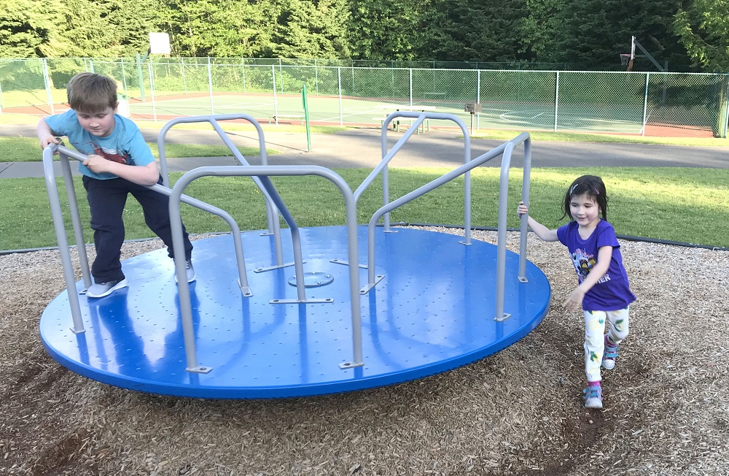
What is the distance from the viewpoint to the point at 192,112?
24172mm

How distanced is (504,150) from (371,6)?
35153 millimetres

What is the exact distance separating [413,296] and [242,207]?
165 inches

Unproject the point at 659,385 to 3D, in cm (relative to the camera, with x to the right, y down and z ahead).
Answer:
(155, 77, 305)

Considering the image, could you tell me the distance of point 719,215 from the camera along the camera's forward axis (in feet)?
21.1

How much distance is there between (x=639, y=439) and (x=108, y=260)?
2888 mm

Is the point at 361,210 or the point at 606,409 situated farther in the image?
the point at 361,210

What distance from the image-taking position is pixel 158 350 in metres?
2.65

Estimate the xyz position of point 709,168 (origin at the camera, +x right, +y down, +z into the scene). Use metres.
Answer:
(6.00, -1.21, 10.09)

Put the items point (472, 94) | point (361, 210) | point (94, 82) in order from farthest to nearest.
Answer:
point (472, 94), point (361, 210), point (94, 82)

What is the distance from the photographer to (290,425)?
279cm

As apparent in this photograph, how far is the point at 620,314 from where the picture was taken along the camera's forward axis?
2902mm

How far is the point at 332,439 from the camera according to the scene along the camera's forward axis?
2.68 m

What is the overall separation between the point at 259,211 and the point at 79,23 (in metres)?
34.8

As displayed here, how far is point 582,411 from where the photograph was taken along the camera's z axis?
2893mm

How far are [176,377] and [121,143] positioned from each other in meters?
1.31

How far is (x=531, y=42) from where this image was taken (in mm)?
33250

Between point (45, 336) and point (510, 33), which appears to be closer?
point (45, 336)

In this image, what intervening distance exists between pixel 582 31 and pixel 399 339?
2988 centimetres

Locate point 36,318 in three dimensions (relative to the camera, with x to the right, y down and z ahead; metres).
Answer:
(-2.28, 0.56, 4.04)

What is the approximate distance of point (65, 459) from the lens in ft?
8.56

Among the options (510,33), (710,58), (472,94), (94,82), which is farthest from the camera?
(510,33)

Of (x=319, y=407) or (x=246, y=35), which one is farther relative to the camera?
(x=246, y=35)
